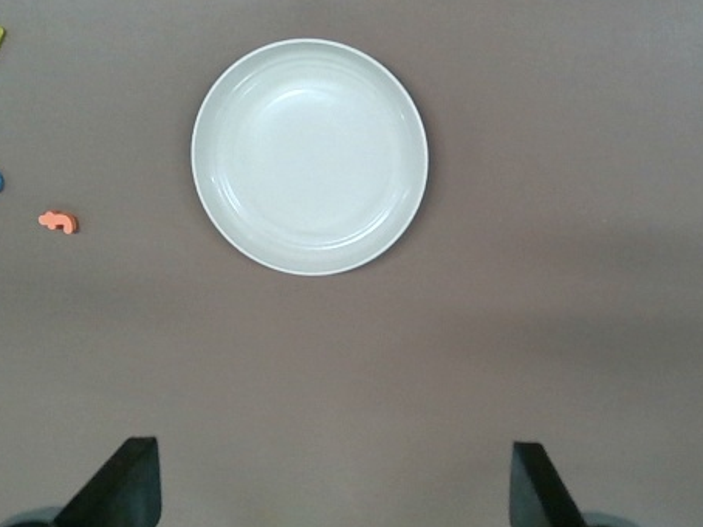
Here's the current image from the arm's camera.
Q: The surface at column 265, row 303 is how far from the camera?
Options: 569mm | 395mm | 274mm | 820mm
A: 569mm
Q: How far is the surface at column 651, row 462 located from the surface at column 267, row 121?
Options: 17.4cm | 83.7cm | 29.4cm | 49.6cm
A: 49.6cm
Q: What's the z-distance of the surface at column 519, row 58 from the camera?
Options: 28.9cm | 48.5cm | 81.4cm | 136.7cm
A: 48.5cm
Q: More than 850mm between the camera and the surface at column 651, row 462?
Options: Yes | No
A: No
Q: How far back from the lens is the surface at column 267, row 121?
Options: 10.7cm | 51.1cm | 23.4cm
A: 51.1cm
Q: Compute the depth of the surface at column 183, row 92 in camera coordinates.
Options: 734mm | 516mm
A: 516mm
